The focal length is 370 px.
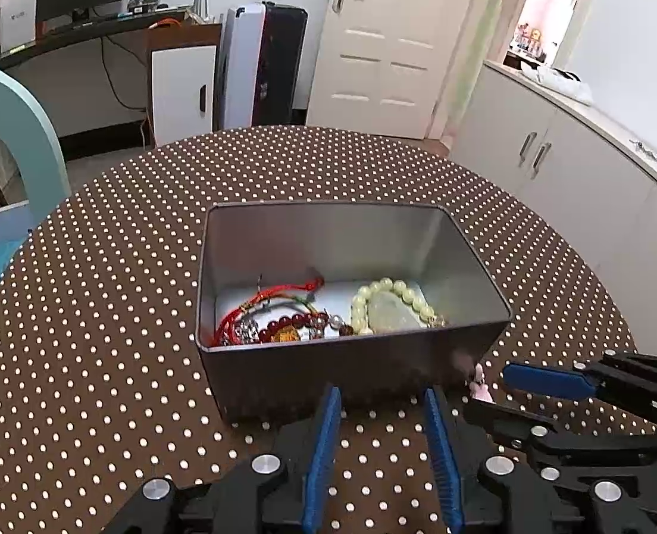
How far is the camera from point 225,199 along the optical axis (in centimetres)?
30.8

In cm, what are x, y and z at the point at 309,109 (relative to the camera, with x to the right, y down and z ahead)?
(-13.4, -92.8, 203.0)

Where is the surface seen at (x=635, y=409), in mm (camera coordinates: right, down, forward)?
(161, 73, 132)

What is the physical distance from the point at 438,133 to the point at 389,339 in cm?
247.8

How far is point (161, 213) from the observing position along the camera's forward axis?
0.942 ft

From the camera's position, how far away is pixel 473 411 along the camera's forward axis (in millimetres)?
162

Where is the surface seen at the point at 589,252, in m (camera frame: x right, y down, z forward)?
(0.691, -0.056, 0.801)

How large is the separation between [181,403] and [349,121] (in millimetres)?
2199

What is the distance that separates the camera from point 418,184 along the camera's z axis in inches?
14.75

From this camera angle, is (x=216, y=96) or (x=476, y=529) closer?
(x=476, y=529)

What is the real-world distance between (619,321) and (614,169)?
2.226 ft

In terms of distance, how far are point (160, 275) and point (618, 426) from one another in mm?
344

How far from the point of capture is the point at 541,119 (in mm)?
900

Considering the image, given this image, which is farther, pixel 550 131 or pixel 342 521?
pixel 550 131

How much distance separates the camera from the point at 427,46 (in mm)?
1854

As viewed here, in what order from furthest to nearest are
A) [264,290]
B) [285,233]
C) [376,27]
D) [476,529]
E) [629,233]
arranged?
[376,27] > [629,233] > [264,290] > [285,233] > [476,529]

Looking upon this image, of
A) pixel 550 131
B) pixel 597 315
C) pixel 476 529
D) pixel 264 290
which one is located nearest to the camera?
pixel 476 529

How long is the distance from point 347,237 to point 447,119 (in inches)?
94.37

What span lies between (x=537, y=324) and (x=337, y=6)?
1.99 meters

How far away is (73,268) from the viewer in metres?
0.23

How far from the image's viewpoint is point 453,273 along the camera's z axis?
0.21 meters

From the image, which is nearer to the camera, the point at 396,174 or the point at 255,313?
the point at 255,313

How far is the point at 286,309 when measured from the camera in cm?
22.4
